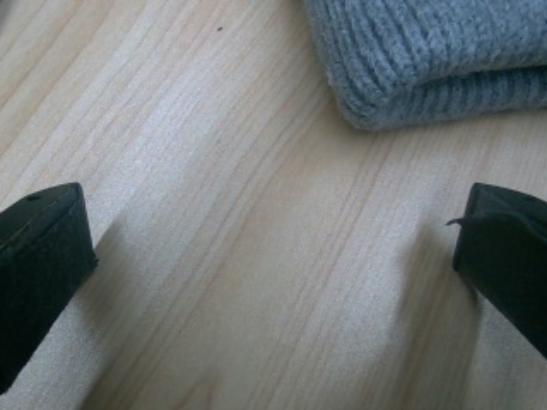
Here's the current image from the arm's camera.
estimated depth of point (x=440, y=342): 3.7 in
Euclidean point (x=144, y=392)–point (x=546, y=311): 3.2 in
range to point (x=101, y=257): 3.6 in
point (x=144, y=392) distance from viewpoint: 3.3 in
